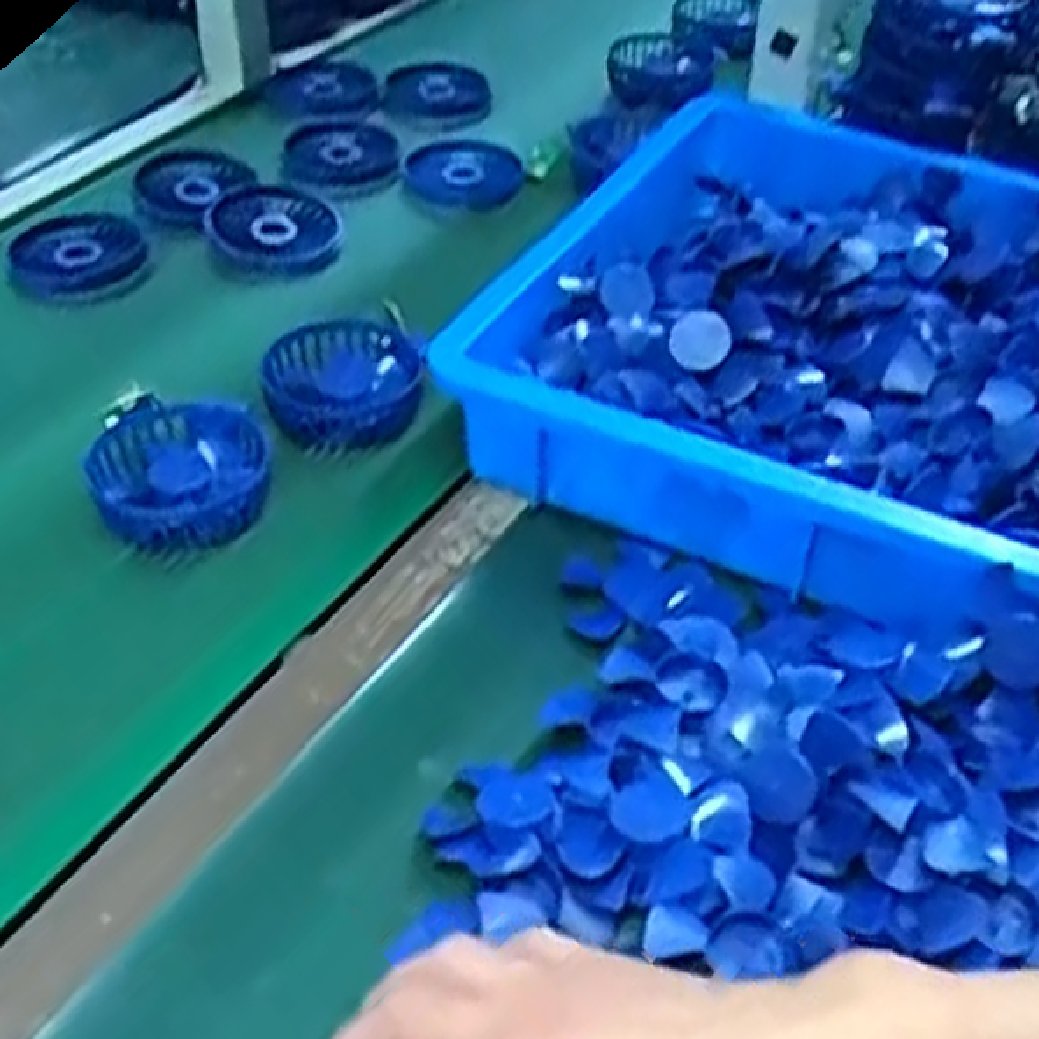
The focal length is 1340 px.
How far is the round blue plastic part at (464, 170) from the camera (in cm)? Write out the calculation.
Opposite edges: (404, 166), (524, 180)
Real size ~ 9.1 cm
Size in pixels = sqrt((524 - 404)**2 + (180 - 166)**2) = 121 px
Distance = focal length * real size / size in pixels = 1340 * 9.1 / 121 = 100.8 cm
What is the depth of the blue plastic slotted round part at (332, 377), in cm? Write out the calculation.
Opposite edges: (260, 385), (423, 385)
Real size ~ 9.3 cm
Size in pixels = 423 - 260 = 163 px
Distance = focal length * real size / size in pixels = 1340 * 9.3 / 163 = 76.5 cm
